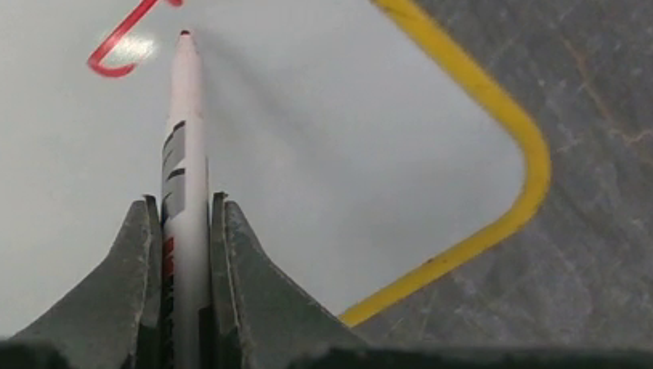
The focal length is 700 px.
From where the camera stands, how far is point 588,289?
466 mm

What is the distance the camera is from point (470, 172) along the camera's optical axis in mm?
204

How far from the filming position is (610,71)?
1.508 feet

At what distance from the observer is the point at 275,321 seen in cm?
8.2

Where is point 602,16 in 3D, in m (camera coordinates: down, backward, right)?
(-0.104, -0.454, 0.166)

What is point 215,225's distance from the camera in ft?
0.396

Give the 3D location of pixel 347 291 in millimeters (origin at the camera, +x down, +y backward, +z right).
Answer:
(34, -230, 6)

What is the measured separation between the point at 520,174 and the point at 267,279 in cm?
12.2

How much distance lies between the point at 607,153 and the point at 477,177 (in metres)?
0.290

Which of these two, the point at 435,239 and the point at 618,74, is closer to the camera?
the point at 435,239

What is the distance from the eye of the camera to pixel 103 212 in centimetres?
22.2

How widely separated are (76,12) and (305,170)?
0.265 feet

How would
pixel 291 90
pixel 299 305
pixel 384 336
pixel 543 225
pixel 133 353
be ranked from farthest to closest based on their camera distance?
pixel 543 225, pixel 384 336, pixel 291 90, pixel 299 305, pixel 133 353

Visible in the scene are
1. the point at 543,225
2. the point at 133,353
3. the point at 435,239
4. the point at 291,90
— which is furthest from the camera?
the point at 543,225

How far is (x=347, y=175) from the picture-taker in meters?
0.207

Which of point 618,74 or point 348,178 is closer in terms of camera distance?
point 348,178

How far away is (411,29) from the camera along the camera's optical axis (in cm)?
18.2

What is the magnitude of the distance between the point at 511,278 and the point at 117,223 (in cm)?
28.5

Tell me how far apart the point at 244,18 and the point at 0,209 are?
0.373 ft

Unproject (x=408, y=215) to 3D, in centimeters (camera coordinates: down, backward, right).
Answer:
(0.9, -21.3, 2.3)

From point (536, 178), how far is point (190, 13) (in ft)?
0.342

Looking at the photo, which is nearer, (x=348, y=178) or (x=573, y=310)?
(x=348, y=178)

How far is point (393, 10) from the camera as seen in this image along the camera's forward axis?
180mm
